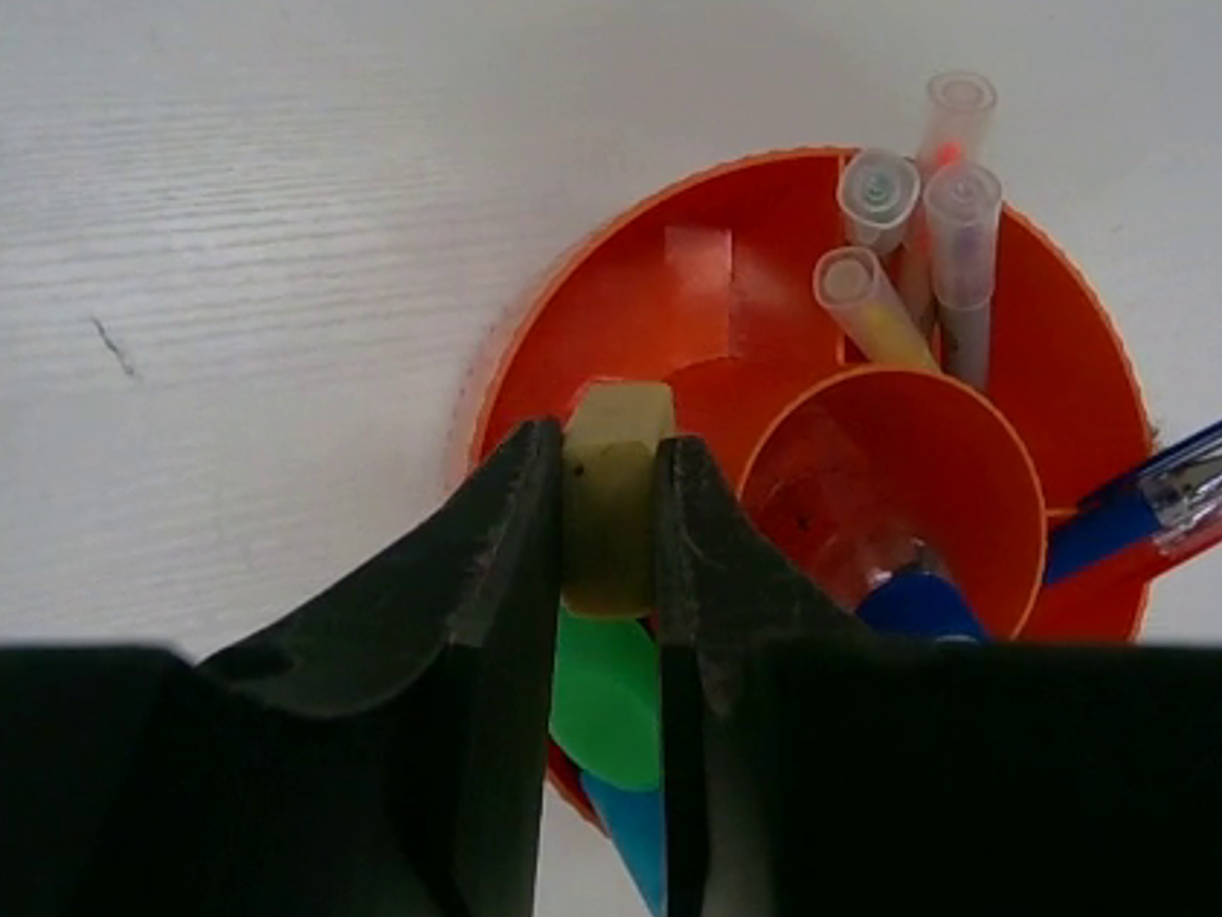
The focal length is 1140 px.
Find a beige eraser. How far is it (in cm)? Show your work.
Location: (616, 428)
Edge pixels: (619, 384), (619, 616)
Apparent size = 616 - 384 = 232 px
True size: about 3.3 cm
Depth = focal length * true size / apparent size = 1140 * 3.3 / 232 = 16.2 cm
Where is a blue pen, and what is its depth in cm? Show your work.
Location: (1211, 486)
Edge pixels: (1161, 454), (1210, 543)
Apparent size = sqrt((1210 - 1161)^2 + (543 - 454)^2) = 102 px
True size: about 2.1 cm
Depth = focal length * true size / apparent size = 1140 * 2.1 / 102 = 23.5 cm
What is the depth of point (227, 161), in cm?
28.7
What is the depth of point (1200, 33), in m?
0.36
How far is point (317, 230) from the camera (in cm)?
29.2
